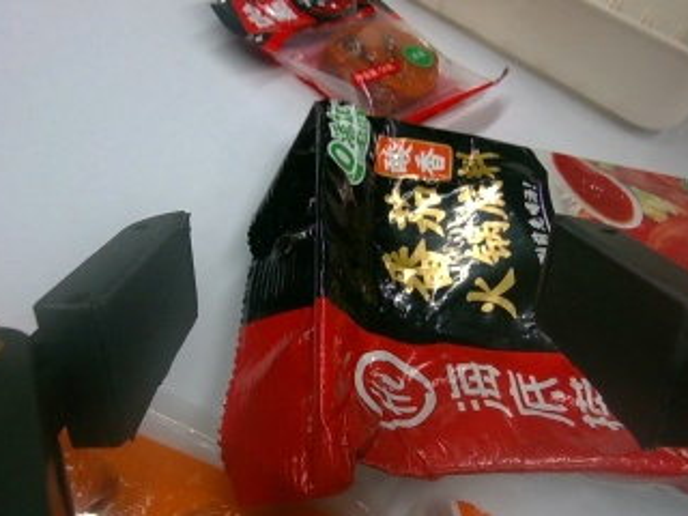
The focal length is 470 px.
**Which is closest to the camera between the surface at (400, 385) and the surface at (37, 213)?
Options: the surface at (400, 385) | the surface at (37, 213)**
the surface at (400, 385)

**What's the distance to the surface at (67, 261) from the camera position?
Options: 16 centimeters | 10 centimeters**
16 centimeters

**Please tell me whether the surface at (228, 82) or the surface at (355, 226) is farther from the camera.
Options: the surface at (355, 226) | the surface at (228, 82)**
the surface at (228, 82)

**Work out how far the surface at (317, 209) is from the camera's viewpoint.
Options: 16 centimeters | 3 centimeters | 9 centimeters | 6 centimeters**
16 centimeters

**depth from camera for the surface at (297, 353)
Options: 90 centimeters | 13 centimeters | 25 centimeters | 47 centimeters**
13 centimeters

